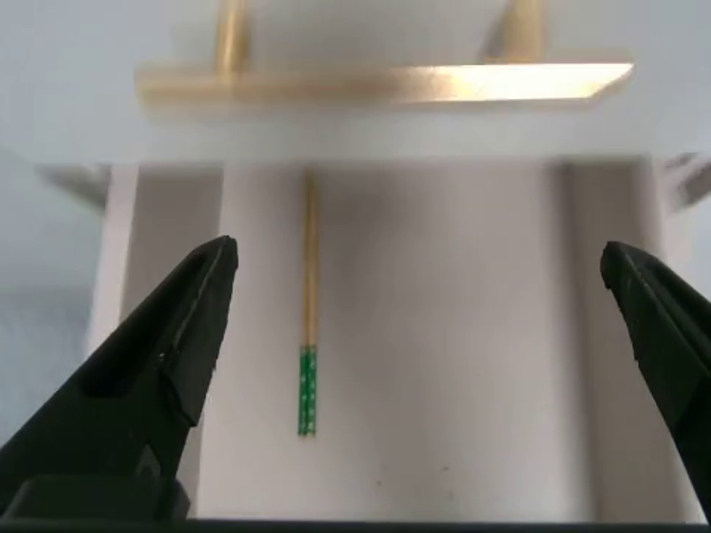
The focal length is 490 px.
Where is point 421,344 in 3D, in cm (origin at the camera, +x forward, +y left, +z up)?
(42.2, -5.8, -6.8)

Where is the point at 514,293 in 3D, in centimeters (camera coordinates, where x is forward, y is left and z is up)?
(42.8, -14.3, -2.5)

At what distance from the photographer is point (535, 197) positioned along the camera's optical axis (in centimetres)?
45.6

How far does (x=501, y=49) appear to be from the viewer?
19.4 cm

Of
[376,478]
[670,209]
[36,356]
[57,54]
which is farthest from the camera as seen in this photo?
[36,356]

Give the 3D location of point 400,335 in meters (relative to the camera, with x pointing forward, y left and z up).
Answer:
(0.426, -0.040, -0.061)

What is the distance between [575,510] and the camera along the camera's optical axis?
0.369m

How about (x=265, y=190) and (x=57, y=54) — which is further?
(x=265, y=190)

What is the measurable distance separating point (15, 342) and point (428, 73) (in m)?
1.002

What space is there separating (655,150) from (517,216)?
165 mm

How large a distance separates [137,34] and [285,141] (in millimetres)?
94

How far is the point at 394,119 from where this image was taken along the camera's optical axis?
0.836ft

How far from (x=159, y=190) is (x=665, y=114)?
324mm

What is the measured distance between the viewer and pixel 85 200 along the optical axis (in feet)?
1.162

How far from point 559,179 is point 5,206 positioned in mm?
459

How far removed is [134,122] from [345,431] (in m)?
0.281

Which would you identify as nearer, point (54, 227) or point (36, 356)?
point (54, 227)

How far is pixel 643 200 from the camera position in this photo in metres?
0.305

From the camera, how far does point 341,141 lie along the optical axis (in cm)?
27.5

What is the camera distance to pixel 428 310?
16.94 inches

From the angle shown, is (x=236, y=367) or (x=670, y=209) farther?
(x=236, y=367)

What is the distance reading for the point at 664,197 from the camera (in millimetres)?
298

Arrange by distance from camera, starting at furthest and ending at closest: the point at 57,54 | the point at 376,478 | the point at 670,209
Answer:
the point at 376,478 > the point at 670,209 > the point at 57,54
